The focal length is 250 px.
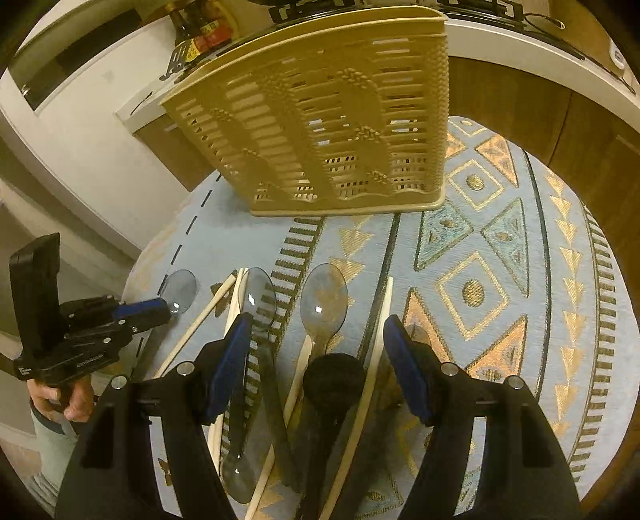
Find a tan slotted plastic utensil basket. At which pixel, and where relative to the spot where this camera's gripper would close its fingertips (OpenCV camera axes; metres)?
(321, 133), offset (0.000, -0.112, 0.004)

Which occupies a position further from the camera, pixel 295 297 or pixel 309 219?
pixel 309 219

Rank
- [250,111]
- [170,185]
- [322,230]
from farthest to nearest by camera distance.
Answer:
1. [170,185]
2. [322,230]
3. [250,111]

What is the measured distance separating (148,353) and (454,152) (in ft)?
1.245

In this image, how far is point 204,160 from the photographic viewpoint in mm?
570

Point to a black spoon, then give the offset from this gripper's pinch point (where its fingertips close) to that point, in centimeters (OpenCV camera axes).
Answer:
[334,379], offset (0.8, 3.3, 0.1)

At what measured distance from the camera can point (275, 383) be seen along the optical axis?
15.7cm

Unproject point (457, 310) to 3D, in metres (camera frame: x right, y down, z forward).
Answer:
(0.092, 0.033, 0.142)

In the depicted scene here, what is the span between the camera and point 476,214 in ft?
0.541

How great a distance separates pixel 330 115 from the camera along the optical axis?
12.0 cm

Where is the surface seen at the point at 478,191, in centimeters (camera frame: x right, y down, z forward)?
(13.6, -5.8, 17.2)

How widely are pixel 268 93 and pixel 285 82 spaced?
1.3cm

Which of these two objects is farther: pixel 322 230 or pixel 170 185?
pixel 170 185

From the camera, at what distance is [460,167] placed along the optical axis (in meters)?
0.188

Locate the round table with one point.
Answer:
(500,247)

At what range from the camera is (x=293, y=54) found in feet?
0.283

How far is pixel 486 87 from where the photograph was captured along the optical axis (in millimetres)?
227

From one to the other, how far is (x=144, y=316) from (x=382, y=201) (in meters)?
0.224

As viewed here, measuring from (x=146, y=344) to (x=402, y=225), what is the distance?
0.938ft

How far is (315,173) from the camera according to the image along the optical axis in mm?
167
